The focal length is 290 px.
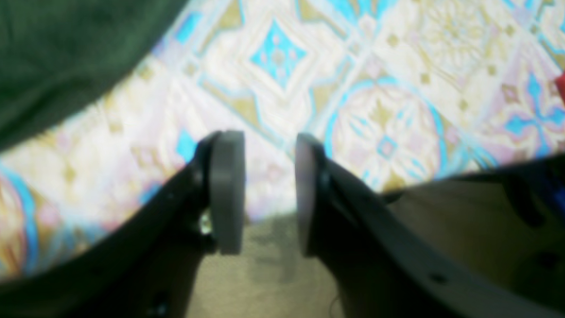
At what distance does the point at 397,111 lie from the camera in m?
0.197

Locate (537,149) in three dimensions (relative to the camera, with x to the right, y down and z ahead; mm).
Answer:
(190, -7, 228)

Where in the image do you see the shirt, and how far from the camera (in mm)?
(20, 46), 138 mm

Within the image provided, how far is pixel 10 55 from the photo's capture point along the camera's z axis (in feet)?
0.448

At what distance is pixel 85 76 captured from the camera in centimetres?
14.7

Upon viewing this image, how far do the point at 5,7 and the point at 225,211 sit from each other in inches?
6.24

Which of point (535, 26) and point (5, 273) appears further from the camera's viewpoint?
point (535, 26)

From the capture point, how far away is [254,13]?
173mm

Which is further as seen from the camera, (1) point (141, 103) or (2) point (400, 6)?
(2) point (400, 6)

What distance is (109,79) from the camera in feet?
0.493

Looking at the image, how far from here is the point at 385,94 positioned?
0.196 metres

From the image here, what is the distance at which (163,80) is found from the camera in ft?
0.523

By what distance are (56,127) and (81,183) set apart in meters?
0.032

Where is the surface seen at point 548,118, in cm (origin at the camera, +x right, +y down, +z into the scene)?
(20.1, -3.0, 23.2)

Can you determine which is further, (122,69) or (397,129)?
(397,129)

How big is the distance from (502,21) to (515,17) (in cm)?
1.3

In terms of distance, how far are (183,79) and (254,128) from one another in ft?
0.160

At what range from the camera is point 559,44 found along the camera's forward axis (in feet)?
0.777
